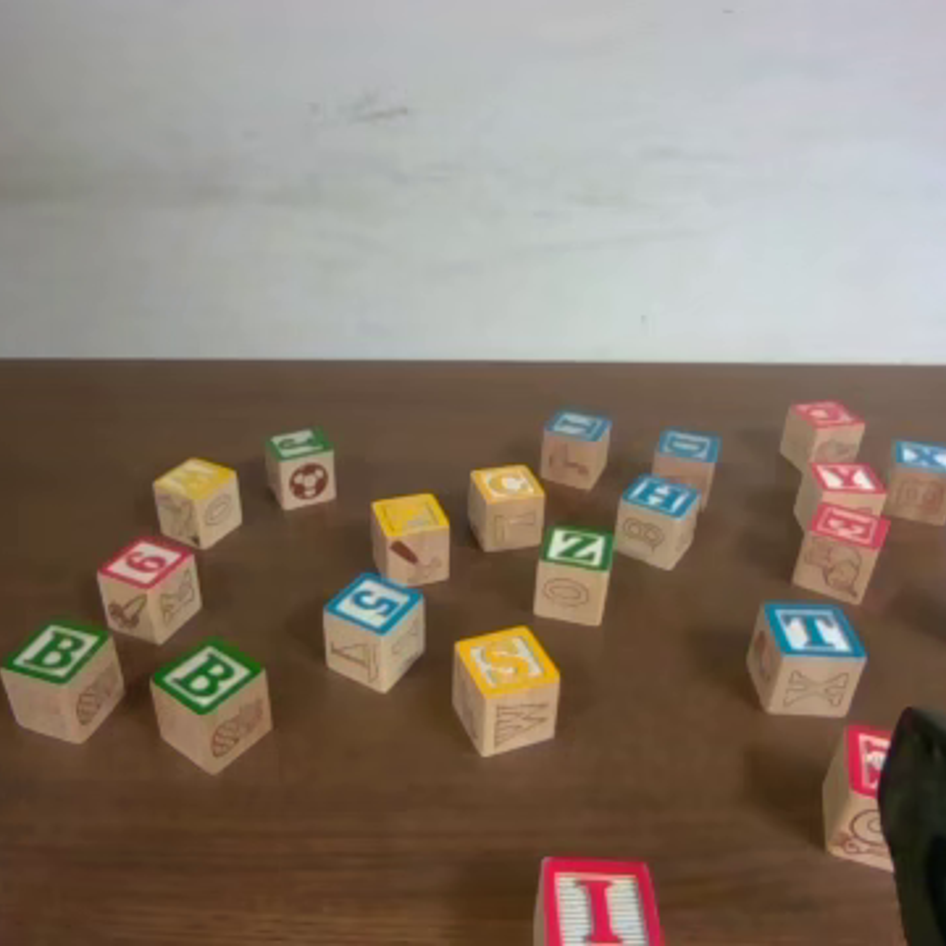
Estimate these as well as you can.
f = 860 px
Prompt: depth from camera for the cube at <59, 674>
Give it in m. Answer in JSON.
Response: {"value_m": 0.304}

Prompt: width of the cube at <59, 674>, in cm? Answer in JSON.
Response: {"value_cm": 4.7}

